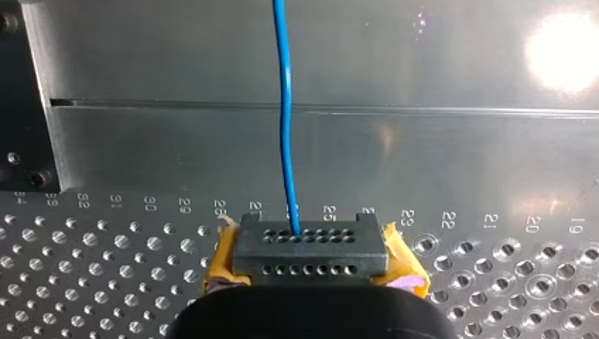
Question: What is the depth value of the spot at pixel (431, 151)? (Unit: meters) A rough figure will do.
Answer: ~0.21 m

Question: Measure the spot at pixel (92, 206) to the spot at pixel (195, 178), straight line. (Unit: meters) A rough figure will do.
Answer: ~0.07 m

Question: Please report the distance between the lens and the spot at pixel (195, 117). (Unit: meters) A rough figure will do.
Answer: ~0.22 m

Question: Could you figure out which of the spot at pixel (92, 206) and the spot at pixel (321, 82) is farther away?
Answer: the spot at pixel (92, 206)

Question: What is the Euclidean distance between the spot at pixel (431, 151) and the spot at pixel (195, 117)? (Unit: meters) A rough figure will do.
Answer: ~0.12 m

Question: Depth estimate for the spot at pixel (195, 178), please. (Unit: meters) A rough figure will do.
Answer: ~0.23 m

